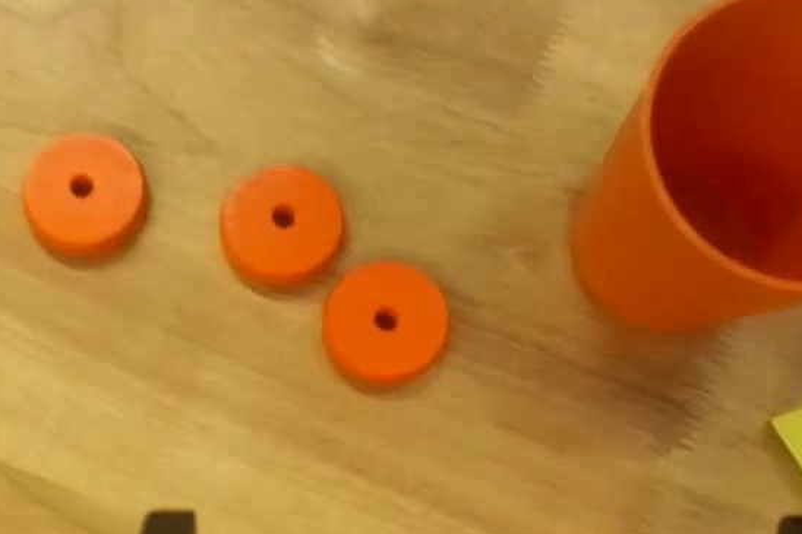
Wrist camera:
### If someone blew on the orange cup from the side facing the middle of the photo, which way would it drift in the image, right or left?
right

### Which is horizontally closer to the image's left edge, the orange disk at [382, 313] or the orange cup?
the orange disk

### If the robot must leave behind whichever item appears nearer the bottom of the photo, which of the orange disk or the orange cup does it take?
the orange cup

